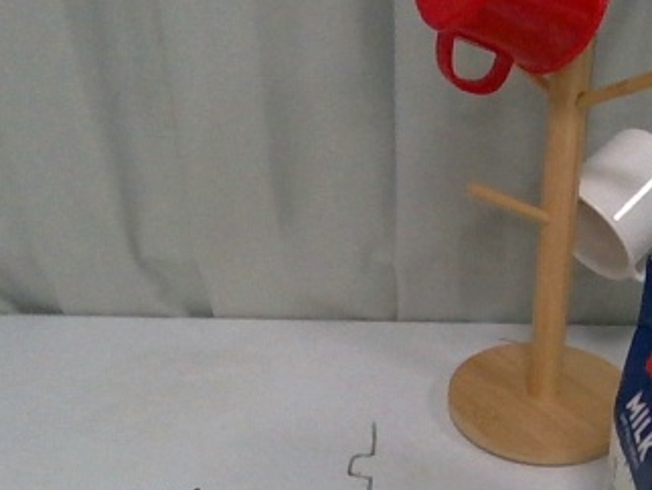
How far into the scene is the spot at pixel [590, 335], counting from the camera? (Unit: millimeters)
596
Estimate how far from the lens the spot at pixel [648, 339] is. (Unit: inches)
12.6
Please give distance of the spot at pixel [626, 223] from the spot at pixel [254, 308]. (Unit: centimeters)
30.1
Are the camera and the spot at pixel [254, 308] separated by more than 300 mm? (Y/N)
Y
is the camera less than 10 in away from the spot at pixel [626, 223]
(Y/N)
N
